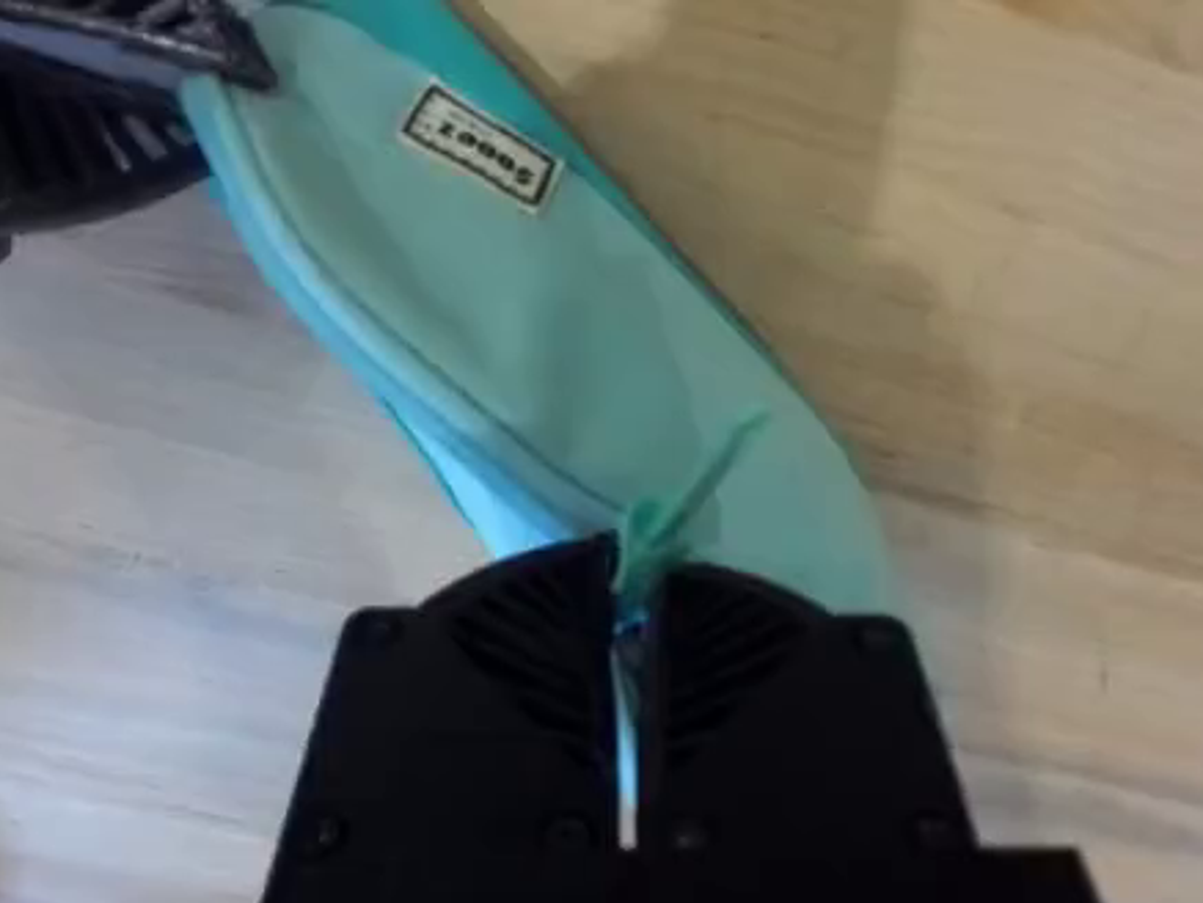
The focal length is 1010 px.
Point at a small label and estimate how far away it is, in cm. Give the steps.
Pixel: (450, 128)
Edges: (417, 108), (552, 192)
Apparent span = √((552 − 417)² + (192 − 108)²) = 159 px
Actual span ≈ 3.3 cm
Depth = focal length × actual span / apparent span = 1010 × 3.3 / 159 = 21.0 cm
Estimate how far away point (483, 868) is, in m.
0.120
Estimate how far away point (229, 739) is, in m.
0.364
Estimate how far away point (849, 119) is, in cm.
26.3
